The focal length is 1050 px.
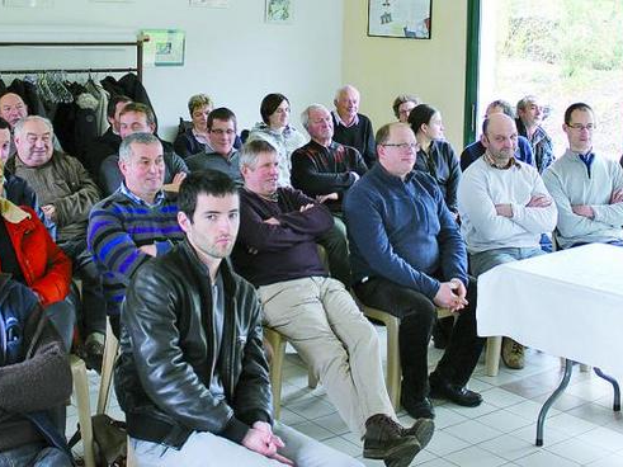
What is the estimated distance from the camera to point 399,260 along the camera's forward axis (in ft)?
14.0

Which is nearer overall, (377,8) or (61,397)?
(61,397)

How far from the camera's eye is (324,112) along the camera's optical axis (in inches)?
224

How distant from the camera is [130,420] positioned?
277 cm

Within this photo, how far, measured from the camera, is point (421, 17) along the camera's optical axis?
25.2 feet

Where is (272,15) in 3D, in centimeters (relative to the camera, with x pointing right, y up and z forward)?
(-29, 162, 779)

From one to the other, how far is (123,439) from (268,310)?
1.06 metres

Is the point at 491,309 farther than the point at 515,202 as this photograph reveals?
No

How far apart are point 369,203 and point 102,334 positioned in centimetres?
120

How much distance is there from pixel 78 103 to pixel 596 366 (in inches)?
155

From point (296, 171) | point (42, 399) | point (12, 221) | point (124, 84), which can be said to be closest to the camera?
point (42, 399)

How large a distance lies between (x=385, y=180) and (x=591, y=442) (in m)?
1.29

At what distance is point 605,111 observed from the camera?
7006 mm

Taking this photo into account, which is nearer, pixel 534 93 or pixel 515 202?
pixel 515 202

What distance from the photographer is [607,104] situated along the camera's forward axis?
7002 mm

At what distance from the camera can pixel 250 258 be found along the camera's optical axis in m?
4.09

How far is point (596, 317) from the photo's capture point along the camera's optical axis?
3561mm

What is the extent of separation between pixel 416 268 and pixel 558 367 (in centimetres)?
96

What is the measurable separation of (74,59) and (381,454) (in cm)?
428

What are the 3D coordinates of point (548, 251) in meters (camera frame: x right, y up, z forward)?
(1.11, -0.09, 4.99)

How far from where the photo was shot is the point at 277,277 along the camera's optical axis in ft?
13.4

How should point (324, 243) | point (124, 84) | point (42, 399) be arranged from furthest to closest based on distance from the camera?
point (124, 84) > point (324, 243) > point (42, 399)

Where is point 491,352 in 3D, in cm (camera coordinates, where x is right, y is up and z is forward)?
(80, -52, 469)
